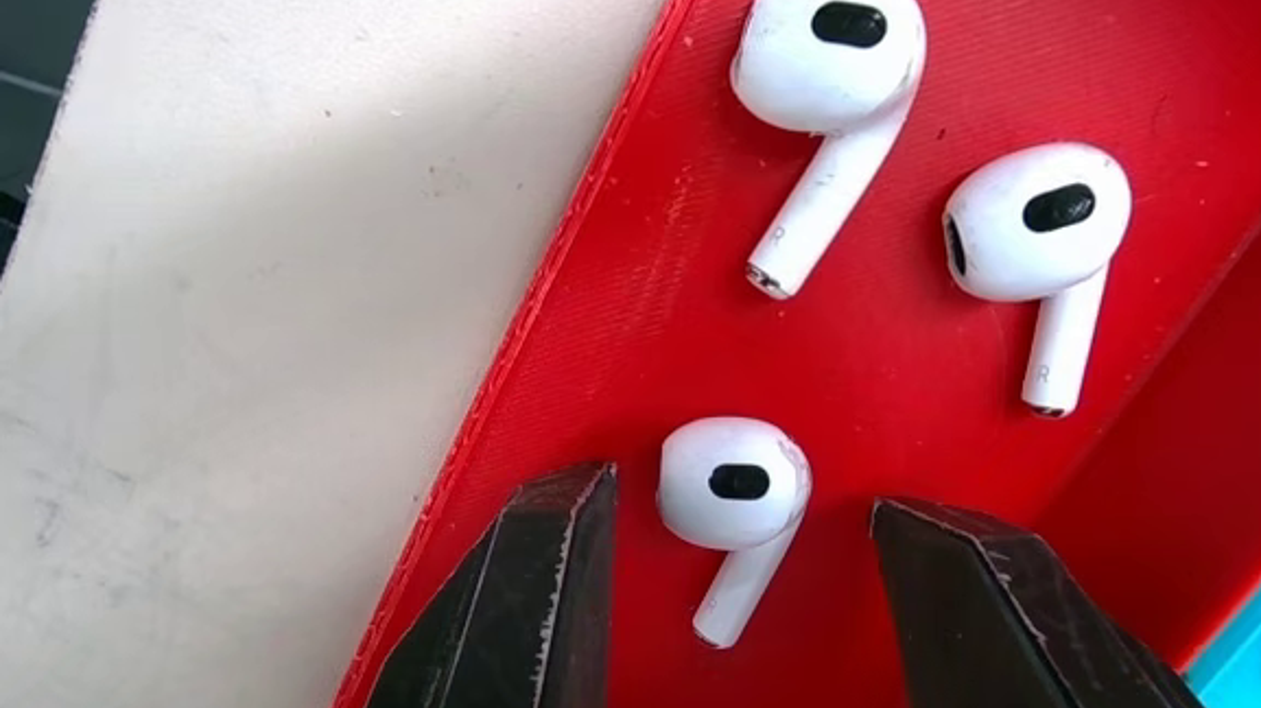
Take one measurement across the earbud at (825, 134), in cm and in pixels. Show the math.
True span: about 1.5 cm
Edges: (747, 108), (886, 154)
Span in pixels = sqrt((886 - 747)^2 + (154 - 108)^2) = 146 px
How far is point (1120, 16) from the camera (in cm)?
8.9
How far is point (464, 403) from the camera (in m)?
0.101
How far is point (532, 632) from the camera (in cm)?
6.7
